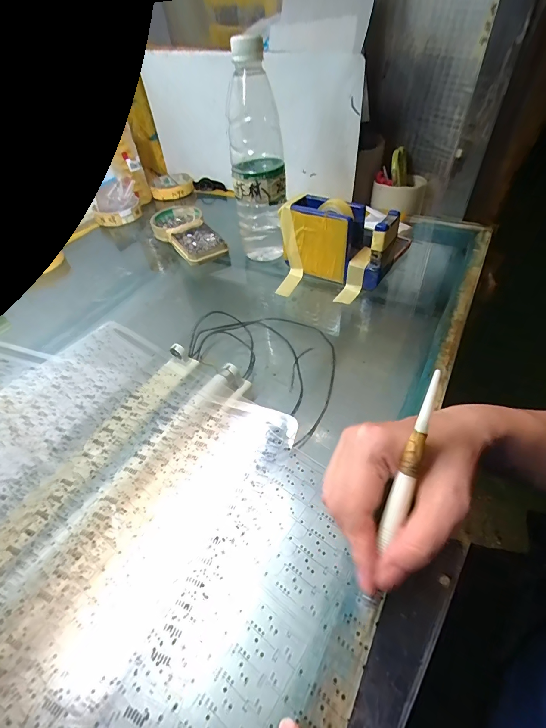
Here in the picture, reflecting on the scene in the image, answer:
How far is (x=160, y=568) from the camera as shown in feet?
0.73

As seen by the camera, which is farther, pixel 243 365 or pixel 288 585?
pixel 243 365

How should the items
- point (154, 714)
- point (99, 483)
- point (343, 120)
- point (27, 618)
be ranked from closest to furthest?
point (154, 714)
point (27, 618)
point (99, 483)
point (343, 120)

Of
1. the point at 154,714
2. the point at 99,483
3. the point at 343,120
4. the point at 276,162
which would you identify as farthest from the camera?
the point at 343,120

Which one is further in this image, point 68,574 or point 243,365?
point 243,365

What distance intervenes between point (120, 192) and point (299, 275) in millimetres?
423

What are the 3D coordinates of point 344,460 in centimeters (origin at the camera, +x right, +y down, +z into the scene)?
(4.4, 5.9, 20.9)

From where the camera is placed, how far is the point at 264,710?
174 mm

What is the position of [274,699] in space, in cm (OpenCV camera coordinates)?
(0.1, 17.2, 17.6)

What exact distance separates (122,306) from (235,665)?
68.1 cm

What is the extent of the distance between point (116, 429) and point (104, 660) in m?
0.16

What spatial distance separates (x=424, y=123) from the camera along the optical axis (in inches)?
22.06

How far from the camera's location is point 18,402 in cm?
33.3

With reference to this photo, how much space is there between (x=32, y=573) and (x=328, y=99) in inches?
24.60

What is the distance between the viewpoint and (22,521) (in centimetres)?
25.2

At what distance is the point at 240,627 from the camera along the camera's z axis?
197 millimetres

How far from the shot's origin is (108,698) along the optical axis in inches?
7.08

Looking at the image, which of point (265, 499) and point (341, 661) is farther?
point (265, 499)

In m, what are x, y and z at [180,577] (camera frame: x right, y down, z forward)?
(-0.059, 0.136, 0.217)

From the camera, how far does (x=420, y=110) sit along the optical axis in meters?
0.55

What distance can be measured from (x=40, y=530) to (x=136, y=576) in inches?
3.33

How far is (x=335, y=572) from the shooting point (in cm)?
21.3

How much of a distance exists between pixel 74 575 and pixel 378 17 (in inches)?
30.14
